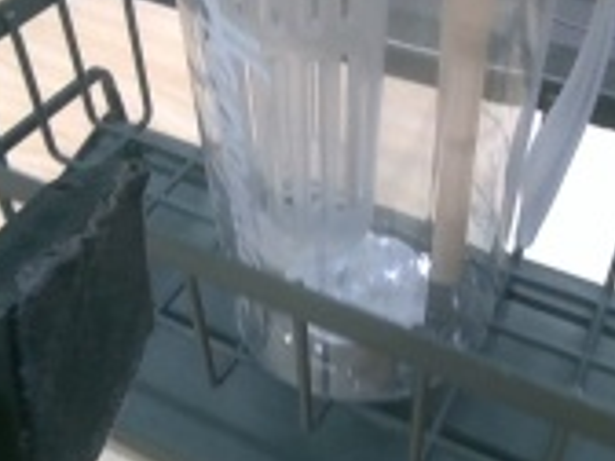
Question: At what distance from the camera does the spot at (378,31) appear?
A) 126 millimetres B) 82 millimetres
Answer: A

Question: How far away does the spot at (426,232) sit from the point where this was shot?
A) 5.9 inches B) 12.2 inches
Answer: A

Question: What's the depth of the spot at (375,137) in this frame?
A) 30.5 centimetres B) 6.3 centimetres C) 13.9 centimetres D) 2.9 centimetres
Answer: C

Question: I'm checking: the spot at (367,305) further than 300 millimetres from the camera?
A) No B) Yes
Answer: A

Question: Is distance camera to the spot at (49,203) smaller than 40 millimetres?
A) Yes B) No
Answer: B

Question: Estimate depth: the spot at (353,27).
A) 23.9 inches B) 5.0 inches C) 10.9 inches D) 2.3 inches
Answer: B

